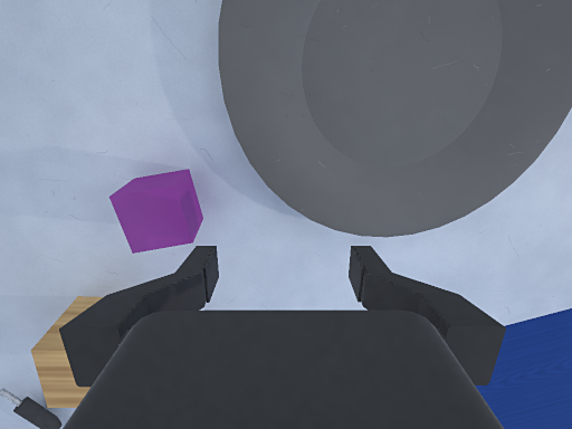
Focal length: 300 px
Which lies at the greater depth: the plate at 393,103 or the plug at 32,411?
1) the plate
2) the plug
2
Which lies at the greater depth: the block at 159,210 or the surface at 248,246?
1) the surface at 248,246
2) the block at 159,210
1
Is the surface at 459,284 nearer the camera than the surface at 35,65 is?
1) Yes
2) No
2
